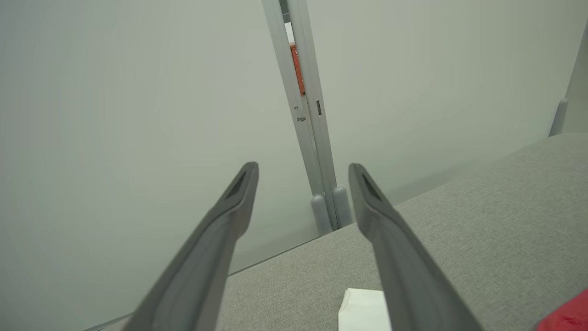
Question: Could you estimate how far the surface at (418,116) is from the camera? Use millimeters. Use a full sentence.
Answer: The range from the camera to the surface at (418,116) is 615 millimeters.

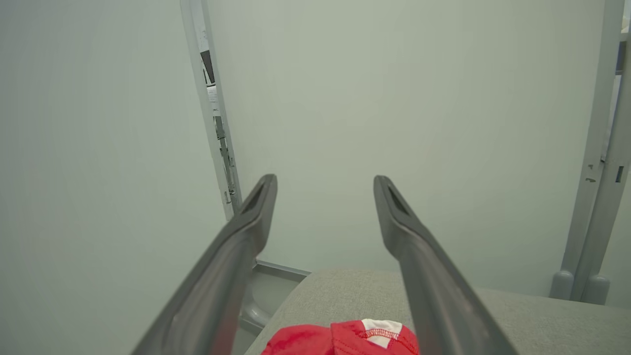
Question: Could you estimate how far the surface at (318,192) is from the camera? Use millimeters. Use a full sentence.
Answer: The range from the camera to the surface at (318,192) is 779 millimeters.

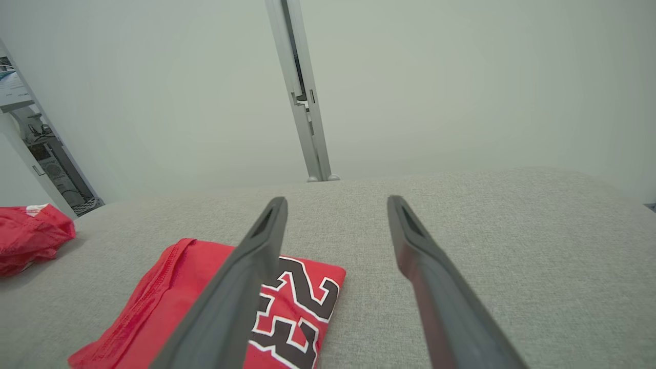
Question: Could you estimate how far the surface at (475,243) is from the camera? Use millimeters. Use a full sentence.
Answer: The range from the camera to the surface at (475,243) is 278 millimeters.

